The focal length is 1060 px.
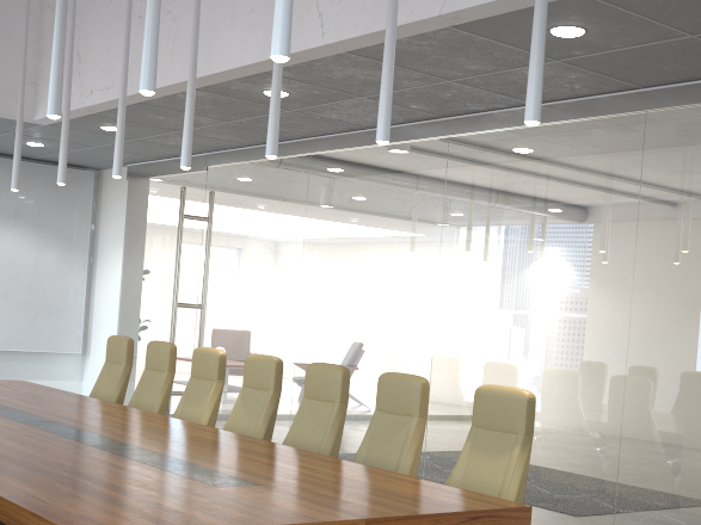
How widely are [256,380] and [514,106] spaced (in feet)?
9.75

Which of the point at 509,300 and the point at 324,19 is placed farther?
the point at 509,300

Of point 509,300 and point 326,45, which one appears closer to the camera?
point 326,45

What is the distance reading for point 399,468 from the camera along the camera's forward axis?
6.44 m

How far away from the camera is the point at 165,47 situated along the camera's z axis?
8.70 meters

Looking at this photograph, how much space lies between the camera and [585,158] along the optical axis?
7.97m

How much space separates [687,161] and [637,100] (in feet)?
2.06

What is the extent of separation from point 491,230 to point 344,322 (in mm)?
2011

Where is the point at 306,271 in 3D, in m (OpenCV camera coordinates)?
(-0.44, 0.09, 10.59)

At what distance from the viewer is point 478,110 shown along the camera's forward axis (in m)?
8.75

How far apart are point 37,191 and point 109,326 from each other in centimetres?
199

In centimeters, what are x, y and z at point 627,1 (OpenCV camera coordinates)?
(146, -137, 569)

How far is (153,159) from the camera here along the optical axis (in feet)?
43.1

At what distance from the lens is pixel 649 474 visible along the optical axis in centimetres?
725

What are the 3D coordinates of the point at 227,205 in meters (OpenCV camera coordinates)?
(-1.37, -0.63, 11.87)

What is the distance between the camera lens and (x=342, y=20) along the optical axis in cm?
685

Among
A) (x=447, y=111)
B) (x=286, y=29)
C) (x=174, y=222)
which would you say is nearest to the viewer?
(x=286, y=29)

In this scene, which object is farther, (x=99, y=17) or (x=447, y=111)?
(x=99, y=17)

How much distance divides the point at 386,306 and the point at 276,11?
19.5ft

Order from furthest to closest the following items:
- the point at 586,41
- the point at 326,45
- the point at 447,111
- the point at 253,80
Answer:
1. the point at 447,111
2. the point at 253,80
3. the point at 326,45
4. the point at 586,41

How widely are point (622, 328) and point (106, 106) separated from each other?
16.6 feet

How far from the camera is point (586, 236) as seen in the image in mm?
7884

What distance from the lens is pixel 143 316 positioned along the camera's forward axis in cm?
1319
